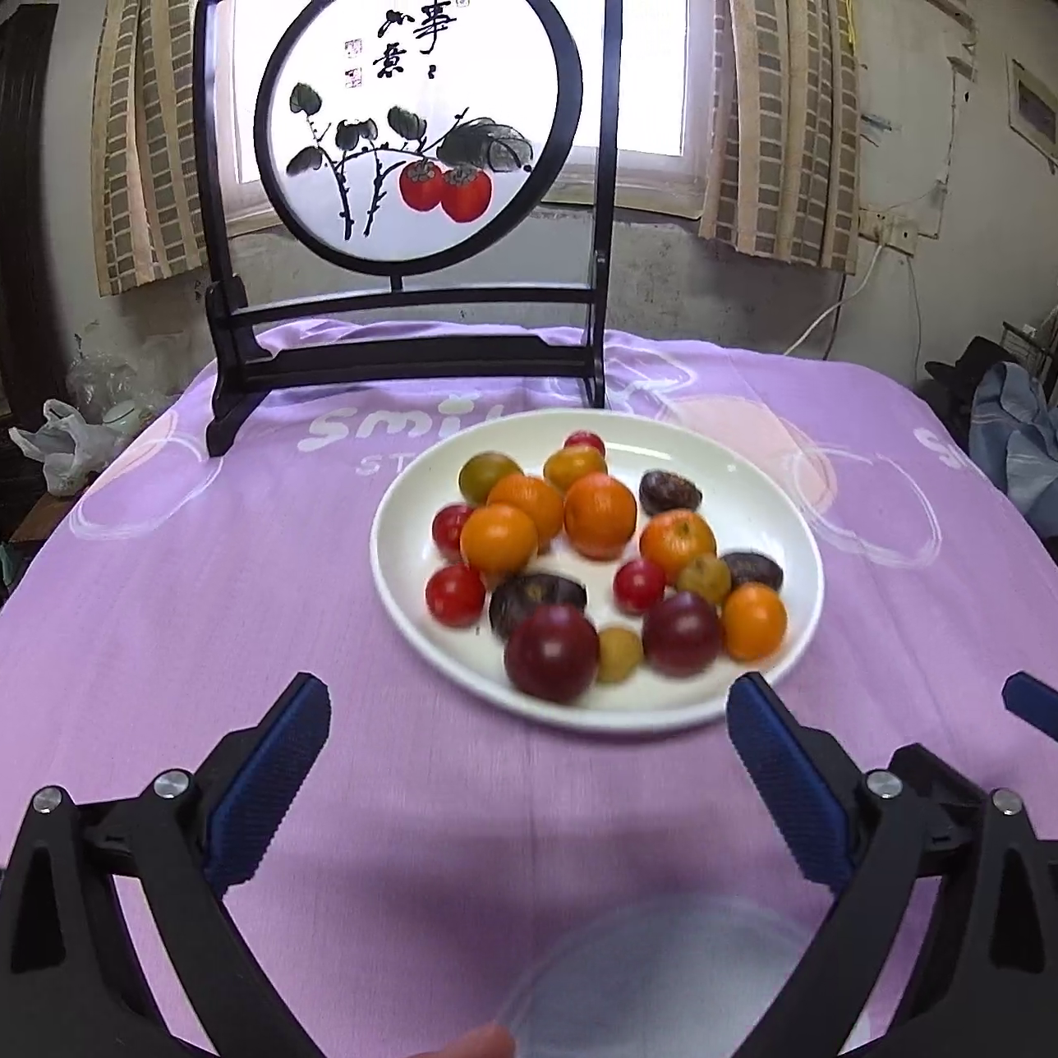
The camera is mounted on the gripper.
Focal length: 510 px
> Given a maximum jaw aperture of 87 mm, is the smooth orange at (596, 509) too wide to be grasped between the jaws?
nope
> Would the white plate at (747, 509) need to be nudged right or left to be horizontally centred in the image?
left
